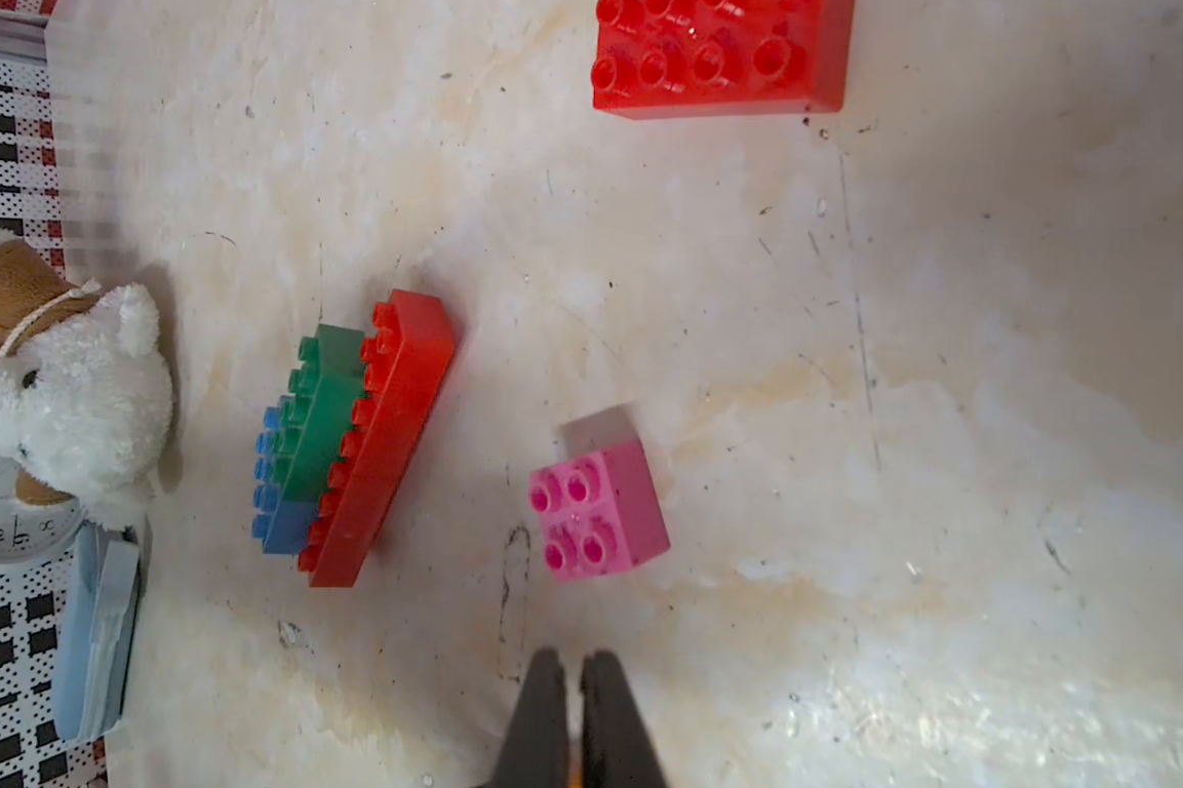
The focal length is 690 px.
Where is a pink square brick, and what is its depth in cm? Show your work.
Location: (593, 498)
Edge pixels: (544, 530), (657, 498)
Span in the image = sqrt((657 - 544)**2 + (530 - 498)**2) = 117 px
True span ~ 3.6 cm
Depth = focal length * true span / span in the image = 690 * 3.6 / 117 = 21.2 cm
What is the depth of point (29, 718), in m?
0.67
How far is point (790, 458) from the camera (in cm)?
18.2
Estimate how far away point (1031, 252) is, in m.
0.14
